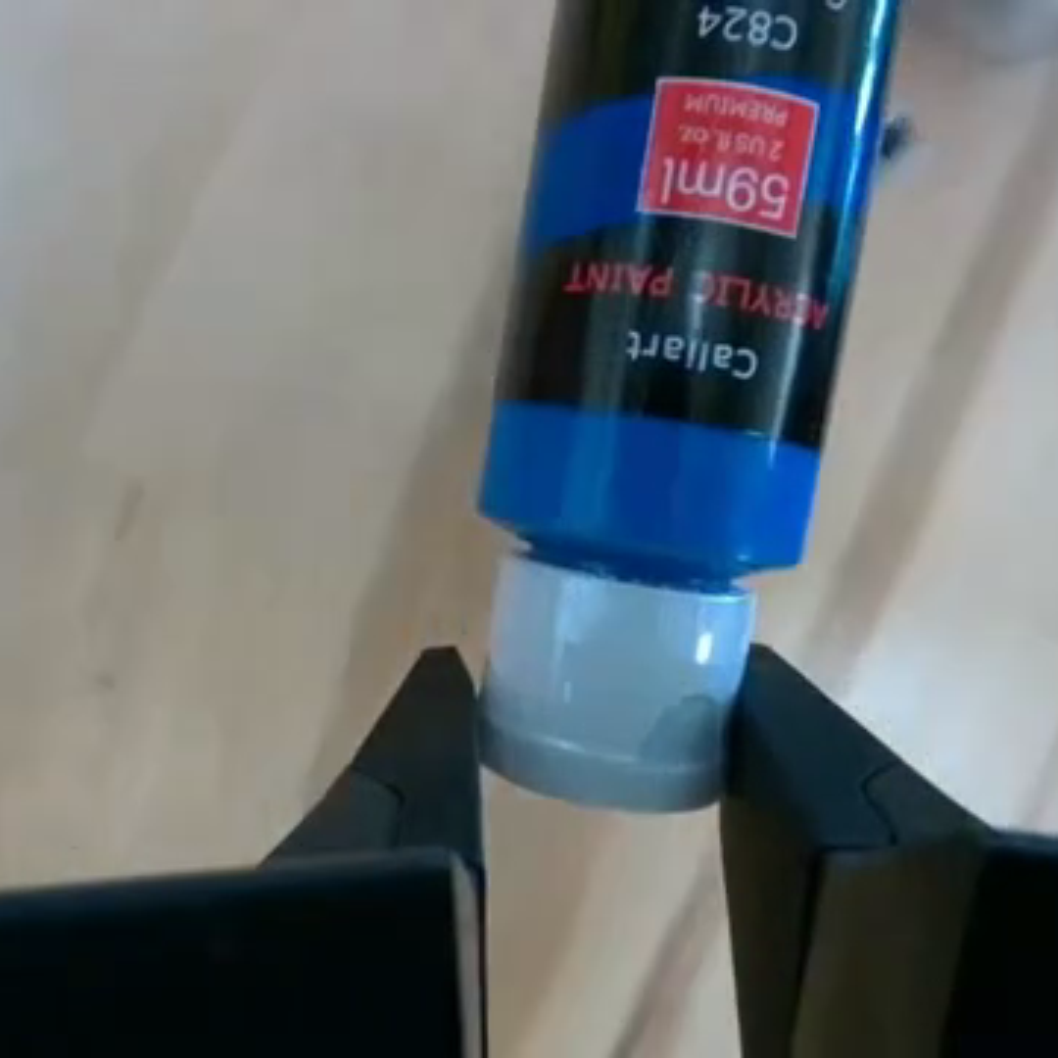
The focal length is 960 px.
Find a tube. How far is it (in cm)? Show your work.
Pixel: (683, 265)
Edges: (499, 364), (827, 417)
Span in pixels = √((827 - 499)² + (417 - 364)²) = 332 px
Physical span ≈ 3.2 cm
Distance = focal length × physical span / span in pixels = 960 × 3.2 / 332 = 9.3 cm
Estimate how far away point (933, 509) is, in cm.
19.6
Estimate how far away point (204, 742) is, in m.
0.147
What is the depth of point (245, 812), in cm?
15.1
